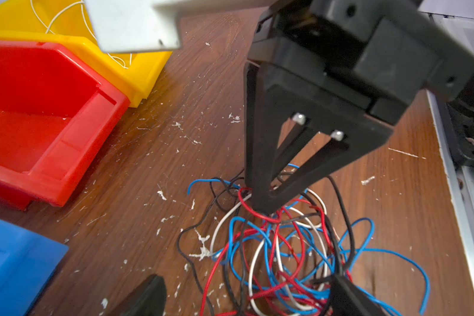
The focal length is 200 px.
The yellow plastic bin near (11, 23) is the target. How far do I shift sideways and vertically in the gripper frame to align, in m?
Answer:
0.276 m left; 0.123 m up
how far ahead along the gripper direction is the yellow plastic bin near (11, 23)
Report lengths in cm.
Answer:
22.2 cm
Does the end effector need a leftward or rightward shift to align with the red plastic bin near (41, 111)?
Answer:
left
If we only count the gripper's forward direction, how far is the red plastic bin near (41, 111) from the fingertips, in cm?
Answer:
17.8 cm
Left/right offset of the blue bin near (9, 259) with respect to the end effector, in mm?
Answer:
123 mm left
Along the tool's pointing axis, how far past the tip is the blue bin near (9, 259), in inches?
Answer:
0.4 in
